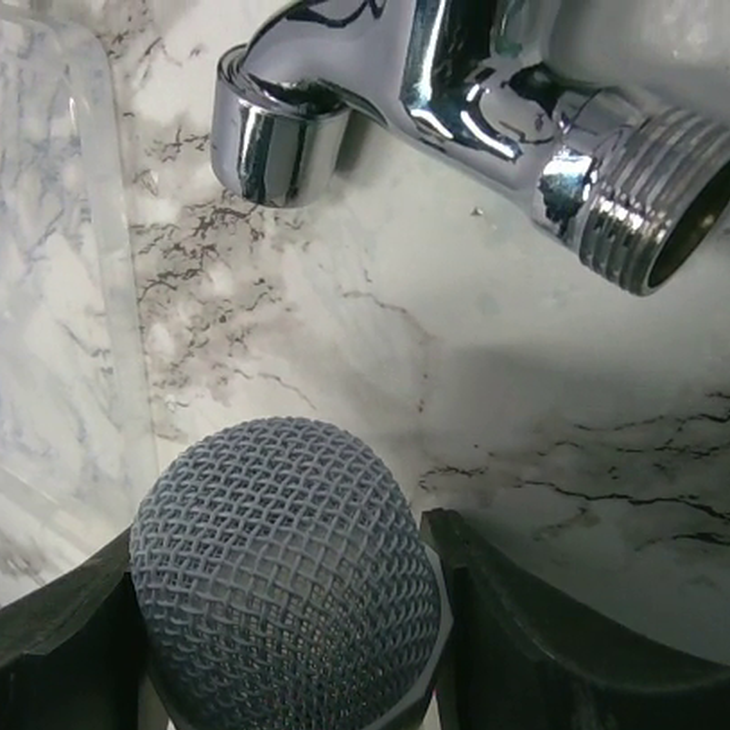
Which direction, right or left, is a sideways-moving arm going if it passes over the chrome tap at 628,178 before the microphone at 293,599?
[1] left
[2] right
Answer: [1]
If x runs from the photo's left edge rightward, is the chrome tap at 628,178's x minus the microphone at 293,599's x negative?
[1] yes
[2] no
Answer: [2]
